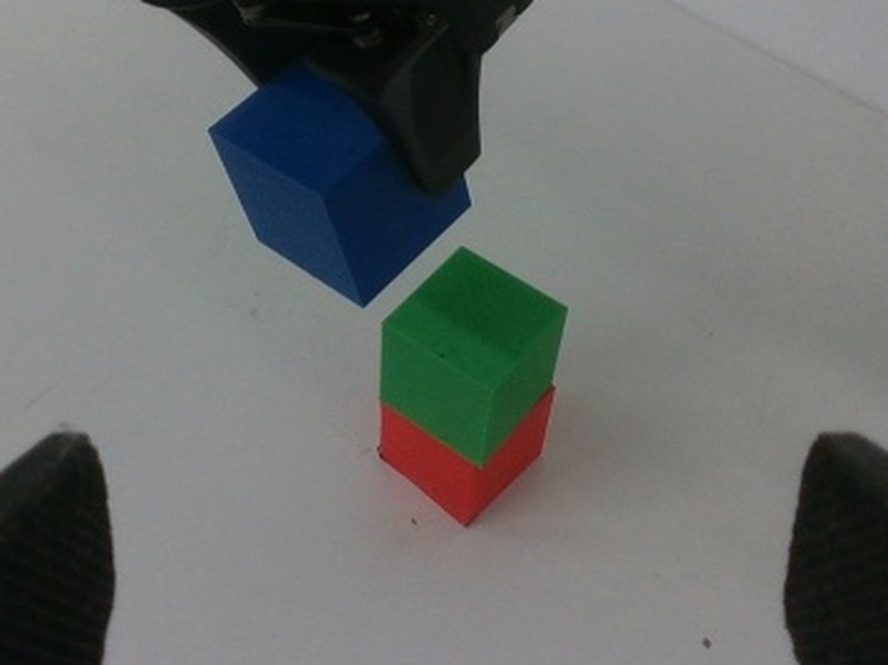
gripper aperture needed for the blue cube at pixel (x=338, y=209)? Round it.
3 inches

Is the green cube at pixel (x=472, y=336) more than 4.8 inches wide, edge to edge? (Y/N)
N

